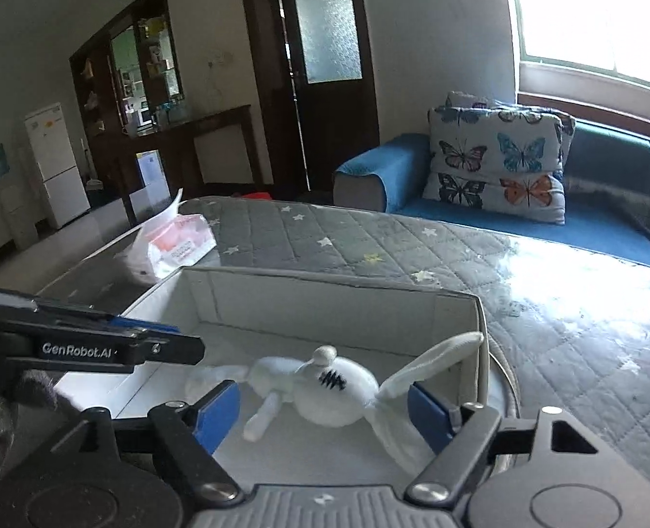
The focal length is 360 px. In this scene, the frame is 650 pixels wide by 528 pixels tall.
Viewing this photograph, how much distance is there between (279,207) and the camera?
2.142 ft

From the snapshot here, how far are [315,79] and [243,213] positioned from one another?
2.126 metres

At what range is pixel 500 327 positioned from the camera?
311 mm

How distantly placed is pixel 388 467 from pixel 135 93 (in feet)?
15.284

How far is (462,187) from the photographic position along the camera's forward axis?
1392 millimetres

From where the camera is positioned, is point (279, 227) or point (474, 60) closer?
point (279, 227)

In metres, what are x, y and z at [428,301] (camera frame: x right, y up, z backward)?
(0.080, -0.028, -0.270)

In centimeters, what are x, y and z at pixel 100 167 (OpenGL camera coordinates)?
(-280.0, 128.4, -379.9)

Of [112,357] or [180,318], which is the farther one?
[180,318]

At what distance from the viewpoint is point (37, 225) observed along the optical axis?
10.757ft

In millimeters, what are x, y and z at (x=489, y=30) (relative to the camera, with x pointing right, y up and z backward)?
(809, 1190, -1384)

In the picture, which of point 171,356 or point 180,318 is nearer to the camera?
point 171,356

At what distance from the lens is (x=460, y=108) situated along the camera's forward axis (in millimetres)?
1402

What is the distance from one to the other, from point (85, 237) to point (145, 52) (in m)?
1.929

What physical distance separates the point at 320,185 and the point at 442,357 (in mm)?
2524

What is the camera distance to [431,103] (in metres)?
1.729

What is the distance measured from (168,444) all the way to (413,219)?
51.4 centimetres

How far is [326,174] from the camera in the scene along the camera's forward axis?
257.3 cm

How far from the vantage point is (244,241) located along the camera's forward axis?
1.782ft

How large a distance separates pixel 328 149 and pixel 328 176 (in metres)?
0.202

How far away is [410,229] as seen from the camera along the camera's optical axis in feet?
1.668

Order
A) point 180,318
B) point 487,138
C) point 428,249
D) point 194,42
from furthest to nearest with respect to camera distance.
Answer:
1. point 194,42
2. point 487,138
3. point 428,249
4. point 180,318

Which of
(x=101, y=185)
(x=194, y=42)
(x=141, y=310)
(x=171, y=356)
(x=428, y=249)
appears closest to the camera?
(x=171, y=356)
